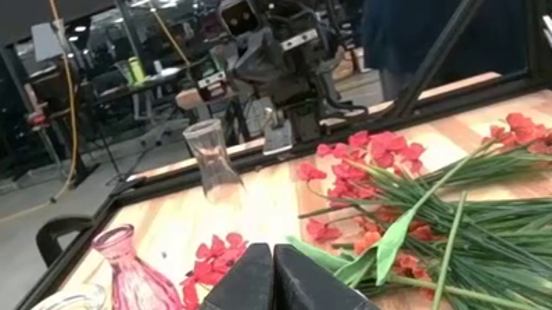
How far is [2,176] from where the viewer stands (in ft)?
16.065

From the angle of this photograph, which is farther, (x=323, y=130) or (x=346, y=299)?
(x=323, y=130)

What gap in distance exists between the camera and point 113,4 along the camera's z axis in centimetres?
477.0

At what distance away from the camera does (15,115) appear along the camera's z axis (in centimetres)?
477.0

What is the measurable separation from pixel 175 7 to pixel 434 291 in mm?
4764

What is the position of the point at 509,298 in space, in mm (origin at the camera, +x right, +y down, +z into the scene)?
(155, 96, 308)

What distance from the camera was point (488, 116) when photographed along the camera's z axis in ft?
2.296

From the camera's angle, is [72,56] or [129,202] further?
[72,56]

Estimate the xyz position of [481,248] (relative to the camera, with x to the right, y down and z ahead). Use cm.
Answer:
(16.3, 7.6, 37.1)

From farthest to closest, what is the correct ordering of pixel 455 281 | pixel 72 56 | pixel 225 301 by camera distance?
pixel 72 56 → pixel 455 281 → pixel 225 301

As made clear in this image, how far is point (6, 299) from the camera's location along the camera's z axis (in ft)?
8.627

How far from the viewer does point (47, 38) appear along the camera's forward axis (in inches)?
179.30

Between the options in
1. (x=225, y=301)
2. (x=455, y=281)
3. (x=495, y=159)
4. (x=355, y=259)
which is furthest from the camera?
(x=495, y=159)

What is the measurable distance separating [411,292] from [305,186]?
0.292 metres

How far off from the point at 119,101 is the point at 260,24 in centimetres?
457.3

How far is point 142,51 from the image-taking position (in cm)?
475.8

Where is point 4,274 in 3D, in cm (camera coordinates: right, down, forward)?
(-198.6, 87.5, 303.0)

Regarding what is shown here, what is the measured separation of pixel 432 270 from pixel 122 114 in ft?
16.022

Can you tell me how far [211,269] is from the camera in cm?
41.1

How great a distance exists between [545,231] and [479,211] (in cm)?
5.4

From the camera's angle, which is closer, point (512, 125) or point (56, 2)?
point (512, 125)

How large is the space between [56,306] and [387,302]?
0.256m

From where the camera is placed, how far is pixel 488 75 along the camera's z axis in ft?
2.809
